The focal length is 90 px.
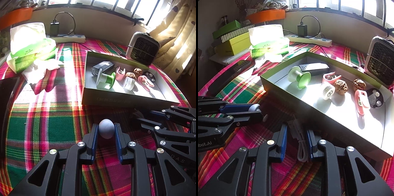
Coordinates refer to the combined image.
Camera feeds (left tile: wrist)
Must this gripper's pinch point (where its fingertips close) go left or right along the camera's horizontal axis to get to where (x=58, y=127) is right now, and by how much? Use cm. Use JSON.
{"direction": "left", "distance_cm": 6.5}

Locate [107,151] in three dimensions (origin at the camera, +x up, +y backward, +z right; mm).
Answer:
(-71, -107, 12)

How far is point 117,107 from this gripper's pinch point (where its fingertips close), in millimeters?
46

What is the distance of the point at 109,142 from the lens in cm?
11.6

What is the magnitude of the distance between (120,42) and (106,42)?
149mm

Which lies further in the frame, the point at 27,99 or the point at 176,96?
the point at 176,96

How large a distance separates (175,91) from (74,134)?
0.419 meters

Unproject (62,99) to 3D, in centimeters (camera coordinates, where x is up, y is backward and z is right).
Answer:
(-0.2, -14.6, -5.9)

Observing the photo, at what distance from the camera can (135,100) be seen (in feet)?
0.475

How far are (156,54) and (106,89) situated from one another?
275mm

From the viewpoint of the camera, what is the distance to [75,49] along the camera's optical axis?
293mm

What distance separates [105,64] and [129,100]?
11.2cm

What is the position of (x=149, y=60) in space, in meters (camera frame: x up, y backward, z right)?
(0.150, -0.300, 0.197)

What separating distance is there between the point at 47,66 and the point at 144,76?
24.4 cm

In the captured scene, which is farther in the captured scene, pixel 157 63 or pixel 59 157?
pixel 157 63

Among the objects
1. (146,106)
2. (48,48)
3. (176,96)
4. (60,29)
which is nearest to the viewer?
(146,106)

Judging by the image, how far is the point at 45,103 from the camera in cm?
13.4

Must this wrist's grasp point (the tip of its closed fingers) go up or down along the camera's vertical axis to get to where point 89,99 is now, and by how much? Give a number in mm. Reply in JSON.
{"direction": "up", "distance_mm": 40}

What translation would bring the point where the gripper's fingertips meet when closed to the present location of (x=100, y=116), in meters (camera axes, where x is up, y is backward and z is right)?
(0.013, -0.013, -0.008)

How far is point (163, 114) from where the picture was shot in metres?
0.122

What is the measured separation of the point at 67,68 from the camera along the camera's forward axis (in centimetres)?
20.6

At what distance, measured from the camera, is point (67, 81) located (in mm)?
175

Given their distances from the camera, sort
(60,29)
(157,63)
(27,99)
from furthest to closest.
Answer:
1. (157,63)
2. (60,29)
3. (27,99)

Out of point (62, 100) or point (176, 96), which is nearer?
point (62, 100)

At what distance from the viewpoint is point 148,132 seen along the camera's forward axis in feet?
0.364

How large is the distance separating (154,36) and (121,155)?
2.394ft

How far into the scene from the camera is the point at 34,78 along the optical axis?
0.155 m
